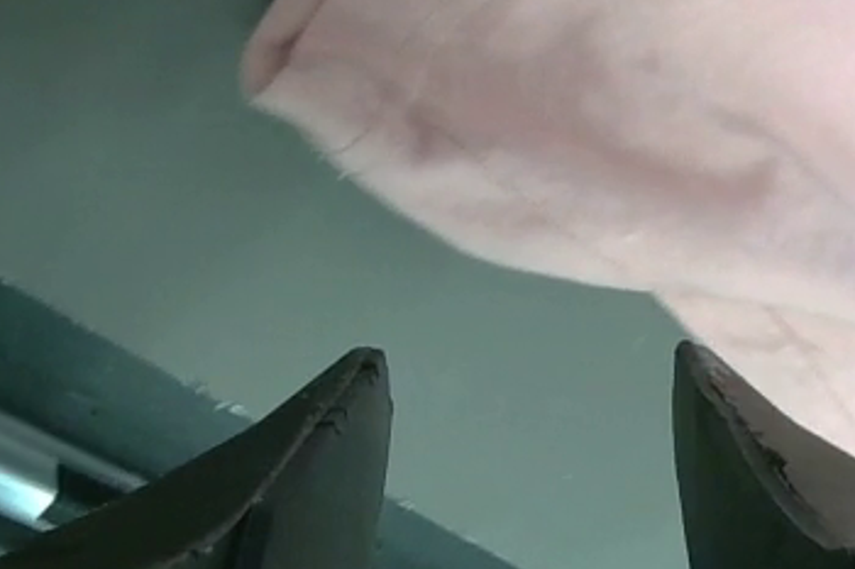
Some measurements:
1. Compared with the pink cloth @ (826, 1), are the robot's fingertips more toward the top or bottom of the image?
bottom
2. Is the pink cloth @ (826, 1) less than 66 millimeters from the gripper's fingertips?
no
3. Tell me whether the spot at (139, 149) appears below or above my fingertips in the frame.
above
